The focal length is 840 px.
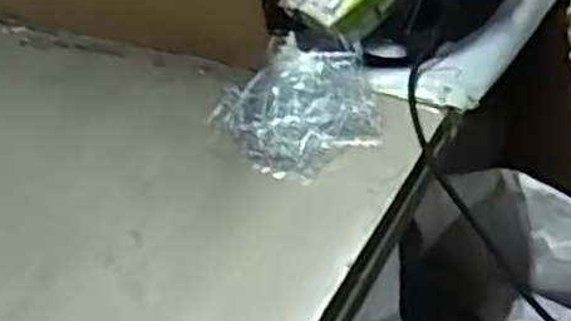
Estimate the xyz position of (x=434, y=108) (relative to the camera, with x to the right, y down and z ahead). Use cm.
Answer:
(12.3, -4.3, 69.0)

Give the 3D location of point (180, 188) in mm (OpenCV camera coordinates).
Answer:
(-78, 21, 623)

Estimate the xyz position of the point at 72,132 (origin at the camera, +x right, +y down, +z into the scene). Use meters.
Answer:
(-0.173, -0.023, 0.685)

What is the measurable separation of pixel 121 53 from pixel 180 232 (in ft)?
0.907

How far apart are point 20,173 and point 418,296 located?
42.6 centimetres

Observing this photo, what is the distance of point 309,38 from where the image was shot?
0.765 meters

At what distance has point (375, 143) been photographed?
0.659 metres

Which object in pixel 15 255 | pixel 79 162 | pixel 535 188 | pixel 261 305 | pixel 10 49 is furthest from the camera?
pixel 10 49

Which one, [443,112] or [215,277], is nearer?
[215,277]

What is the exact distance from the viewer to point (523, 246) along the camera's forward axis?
2.579 feet

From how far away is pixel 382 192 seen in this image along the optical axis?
615mm

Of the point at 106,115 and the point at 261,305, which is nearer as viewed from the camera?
the point at 261,305

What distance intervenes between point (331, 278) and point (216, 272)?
7.6 cm

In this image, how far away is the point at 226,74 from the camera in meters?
0.745

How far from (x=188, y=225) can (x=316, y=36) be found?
0.819 ft

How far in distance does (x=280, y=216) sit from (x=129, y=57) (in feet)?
0.914

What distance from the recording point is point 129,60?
78.7 cm

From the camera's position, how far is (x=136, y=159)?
0.650 m

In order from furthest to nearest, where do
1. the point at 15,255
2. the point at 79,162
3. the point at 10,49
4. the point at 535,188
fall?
the point at 10,49 > the point at 535,188 > the point at 79,162 > the point at 15,255

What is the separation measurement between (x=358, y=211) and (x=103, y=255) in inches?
7.09

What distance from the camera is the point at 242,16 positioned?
742 mm

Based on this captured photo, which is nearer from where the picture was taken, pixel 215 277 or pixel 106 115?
pixel 215 277

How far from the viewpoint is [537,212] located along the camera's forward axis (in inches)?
29.75
